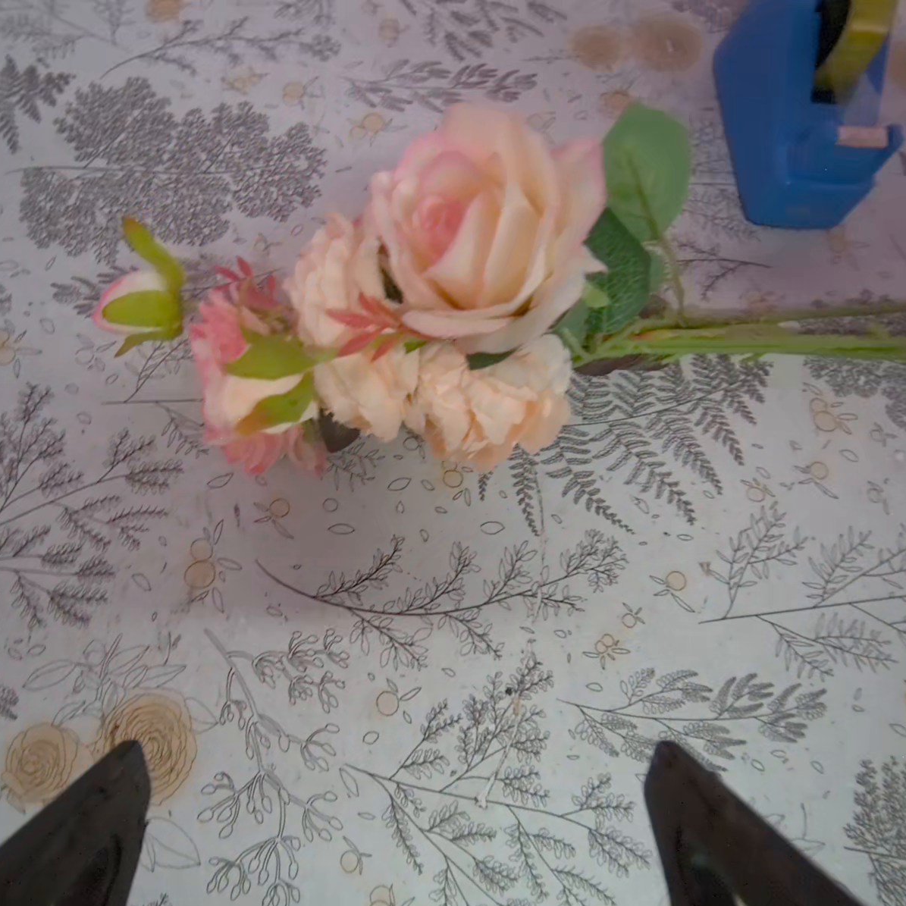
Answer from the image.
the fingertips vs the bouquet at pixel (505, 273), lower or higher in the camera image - lower
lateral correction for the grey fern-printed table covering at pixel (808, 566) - right
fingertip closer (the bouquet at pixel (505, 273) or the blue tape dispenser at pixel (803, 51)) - the bouquet
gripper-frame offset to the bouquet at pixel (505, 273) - right: 29mm; up: 70mm; forward: 91mm
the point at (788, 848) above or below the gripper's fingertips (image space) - below
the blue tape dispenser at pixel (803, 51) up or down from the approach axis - up
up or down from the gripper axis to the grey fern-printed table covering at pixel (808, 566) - down
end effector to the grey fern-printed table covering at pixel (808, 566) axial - 115mm
